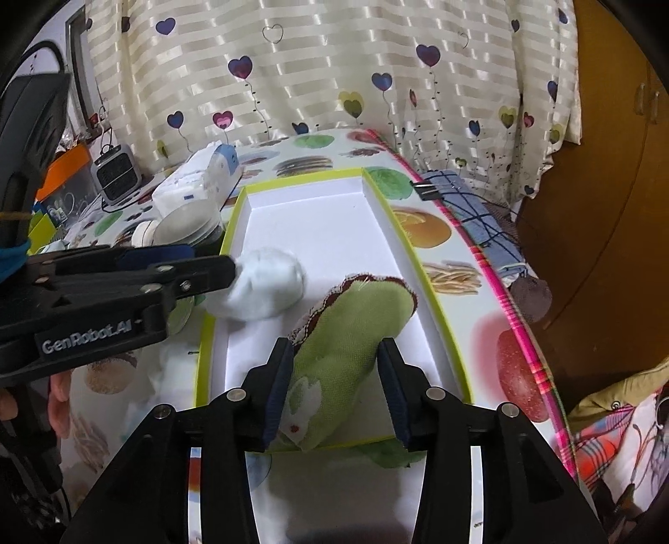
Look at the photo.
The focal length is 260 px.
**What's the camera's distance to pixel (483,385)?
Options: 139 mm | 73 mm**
139 mm

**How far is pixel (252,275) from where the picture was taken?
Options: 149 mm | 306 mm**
149 mm

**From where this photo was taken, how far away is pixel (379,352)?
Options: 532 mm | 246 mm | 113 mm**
113 mm

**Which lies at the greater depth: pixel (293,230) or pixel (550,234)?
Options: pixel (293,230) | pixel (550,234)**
pixel (550,234)

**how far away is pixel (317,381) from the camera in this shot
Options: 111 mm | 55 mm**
111 mm

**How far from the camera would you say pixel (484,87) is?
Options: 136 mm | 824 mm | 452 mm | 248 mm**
452 mm

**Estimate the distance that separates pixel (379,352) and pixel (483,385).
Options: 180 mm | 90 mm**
90 mm

